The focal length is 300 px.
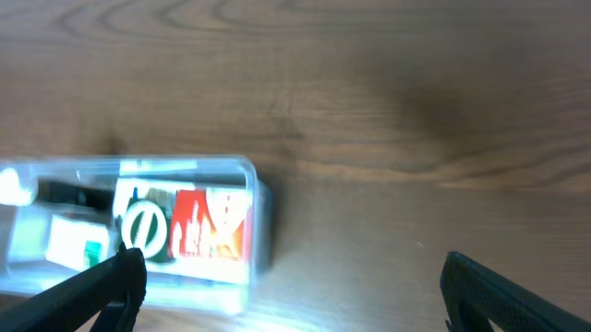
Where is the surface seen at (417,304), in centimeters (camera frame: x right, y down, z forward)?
(12.6, 14.2, 30.1)

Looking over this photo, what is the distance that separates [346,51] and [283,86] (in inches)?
3.52

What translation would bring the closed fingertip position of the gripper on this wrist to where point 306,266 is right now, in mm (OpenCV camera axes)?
(15, 79, 238)

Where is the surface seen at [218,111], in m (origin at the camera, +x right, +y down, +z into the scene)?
(-0.099, -0.071, 0.397)

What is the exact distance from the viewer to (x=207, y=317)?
34.6cm

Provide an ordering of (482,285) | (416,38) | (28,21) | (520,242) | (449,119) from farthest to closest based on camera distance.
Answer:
(28,21) → (416,38) → (449,119) → (520,242) → (482,285)

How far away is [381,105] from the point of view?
0.350 m

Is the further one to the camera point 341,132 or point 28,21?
point 28,21

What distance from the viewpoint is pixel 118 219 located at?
36.0cm

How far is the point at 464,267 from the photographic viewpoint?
0.275 feet

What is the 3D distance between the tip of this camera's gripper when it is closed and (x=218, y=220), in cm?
21.6

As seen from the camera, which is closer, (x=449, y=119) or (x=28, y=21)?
(x=449, y=119)

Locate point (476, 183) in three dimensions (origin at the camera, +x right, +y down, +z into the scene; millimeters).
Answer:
(191, 20, 310)

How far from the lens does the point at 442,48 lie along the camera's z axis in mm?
347

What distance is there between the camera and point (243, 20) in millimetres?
418

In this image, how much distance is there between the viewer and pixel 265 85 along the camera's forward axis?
38.9 centimetres

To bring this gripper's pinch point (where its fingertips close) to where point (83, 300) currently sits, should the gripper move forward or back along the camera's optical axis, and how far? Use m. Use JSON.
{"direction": "back", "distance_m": 0.026}

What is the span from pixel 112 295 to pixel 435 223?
306 millimetres

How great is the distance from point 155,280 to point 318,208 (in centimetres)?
21.2

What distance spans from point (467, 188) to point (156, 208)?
0.331m

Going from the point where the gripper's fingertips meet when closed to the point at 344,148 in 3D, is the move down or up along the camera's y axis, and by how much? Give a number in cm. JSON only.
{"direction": "up", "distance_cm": 5.3}

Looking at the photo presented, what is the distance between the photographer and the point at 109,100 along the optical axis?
1.453ft

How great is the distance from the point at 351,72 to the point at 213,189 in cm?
21.5

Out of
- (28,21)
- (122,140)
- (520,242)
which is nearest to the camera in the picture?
(520,242)

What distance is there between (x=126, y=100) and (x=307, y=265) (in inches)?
13.66

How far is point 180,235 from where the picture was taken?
0.993ft

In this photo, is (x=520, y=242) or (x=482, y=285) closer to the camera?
(x=482, y=285)
